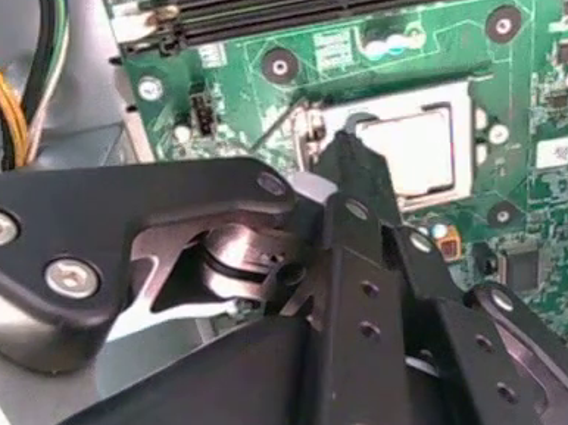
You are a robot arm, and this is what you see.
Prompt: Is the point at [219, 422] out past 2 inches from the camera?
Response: yes

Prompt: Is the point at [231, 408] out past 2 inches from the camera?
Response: yes

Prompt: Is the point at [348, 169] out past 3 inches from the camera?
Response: yes

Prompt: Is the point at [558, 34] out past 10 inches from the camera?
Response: no

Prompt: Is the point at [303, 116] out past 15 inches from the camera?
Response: no

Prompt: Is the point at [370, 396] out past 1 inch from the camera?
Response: yes

